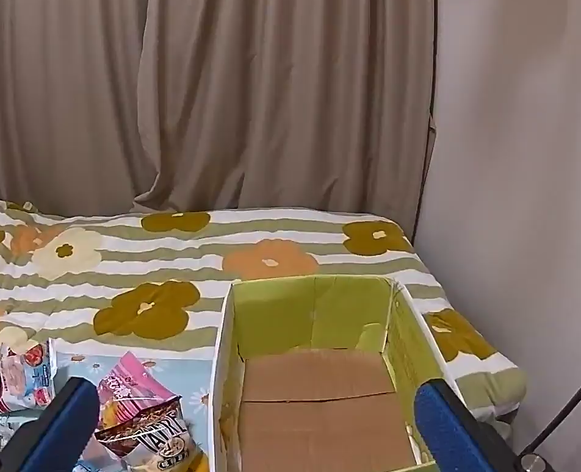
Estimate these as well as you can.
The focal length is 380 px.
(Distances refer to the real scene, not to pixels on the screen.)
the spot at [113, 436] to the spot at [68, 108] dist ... 148 cm
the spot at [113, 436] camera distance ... 33 cm
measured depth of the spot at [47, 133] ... 139 cm
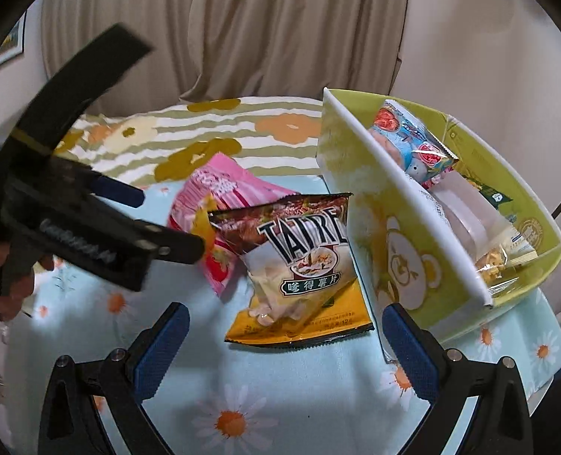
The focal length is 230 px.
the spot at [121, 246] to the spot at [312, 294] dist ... 12 cm
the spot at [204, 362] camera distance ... 16 cm
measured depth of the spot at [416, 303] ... 13 cm
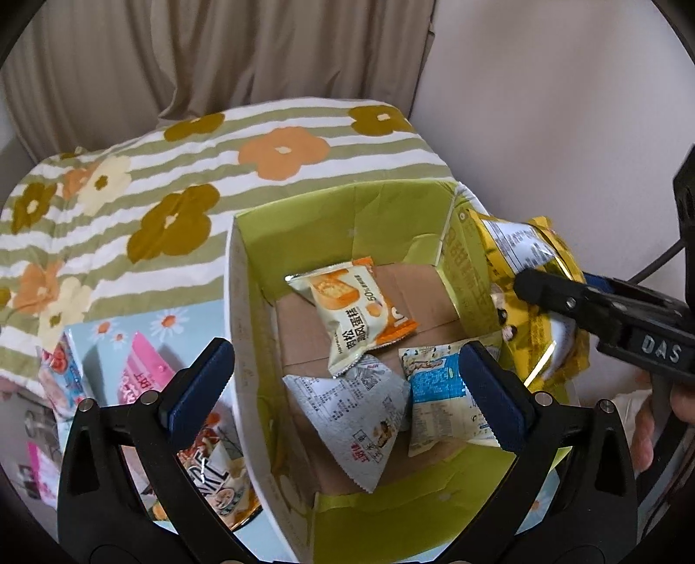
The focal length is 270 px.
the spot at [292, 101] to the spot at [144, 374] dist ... 107 cm
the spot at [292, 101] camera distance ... 93 cm
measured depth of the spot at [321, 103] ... 94 cm
